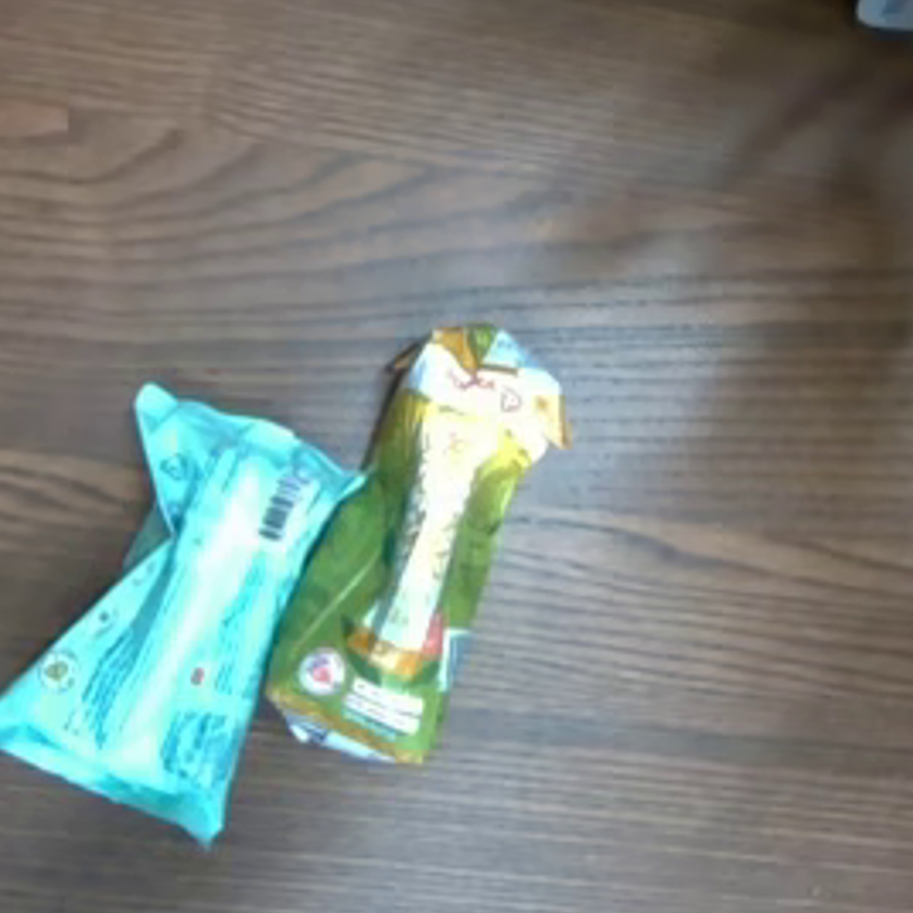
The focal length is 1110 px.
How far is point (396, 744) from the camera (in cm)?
35.0
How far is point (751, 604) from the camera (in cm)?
40.8
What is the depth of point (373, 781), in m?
0.376
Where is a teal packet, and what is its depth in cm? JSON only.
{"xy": [120, 717], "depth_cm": 33.4}
